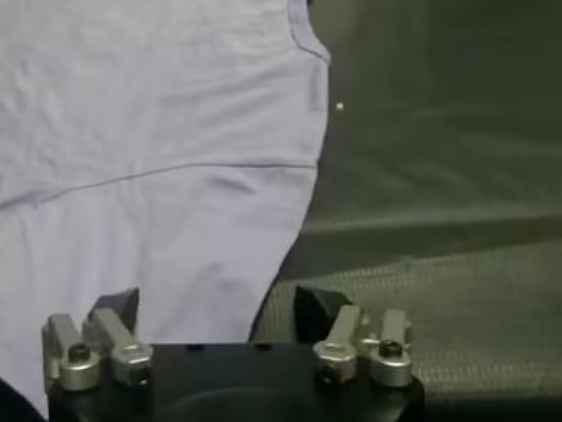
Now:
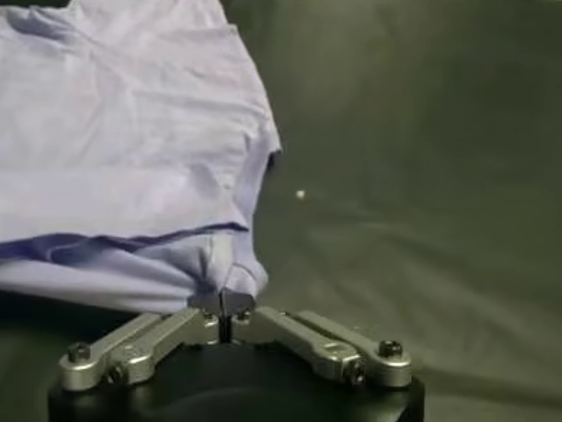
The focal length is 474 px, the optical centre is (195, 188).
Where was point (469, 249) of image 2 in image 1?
[526, 108]
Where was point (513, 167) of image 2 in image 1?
[544, 26]
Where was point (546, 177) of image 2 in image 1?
out of view
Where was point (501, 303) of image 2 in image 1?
out of view
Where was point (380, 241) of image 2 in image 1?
[434, 126]
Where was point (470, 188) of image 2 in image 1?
[507, 56]
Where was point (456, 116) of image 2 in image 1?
out of view
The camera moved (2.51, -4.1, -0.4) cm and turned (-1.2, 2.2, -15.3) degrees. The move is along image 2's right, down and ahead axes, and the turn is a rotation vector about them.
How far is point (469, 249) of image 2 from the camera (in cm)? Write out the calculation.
Same point in image 1: (526, 108)
Lens distortion: small
Without the rotation = (526, 108) rotated by (1.2, -2.2, 15.3) degrees = (511, 186)
Shift in y = 186 - 249 = -63 px
Pixels from centre = 186 - 188 = -2 px
Depth = (focal length × move down - pixels from centre × move ahead) / shift = (474 × (-4.1) - (-2) × (-0.4)) / (-63) = (-1943.4 - 0.8) / (-63) = -1944.2 / (-63) = 30.9 cm
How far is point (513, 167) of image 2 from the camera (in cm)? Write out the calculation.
Same point in image 1: (544, 26)
Lens distortion: small
Without the rotation = (544, 26) rotated by (1.2, -2.2, 15.3) degrees = (549, 113)
Shift in y = 113 - 167 = -54 px
Pixels from centre = 113 - 188 = -75 px
Depth = (focal length × move down - pixels from centre × move ahead) / shift = (474 × (-4.1) - (-75) × (-0.4)) / (-54) = (-1943.4 - 30) / (-54) = -1973.4 / (-54) = 36.5 cm
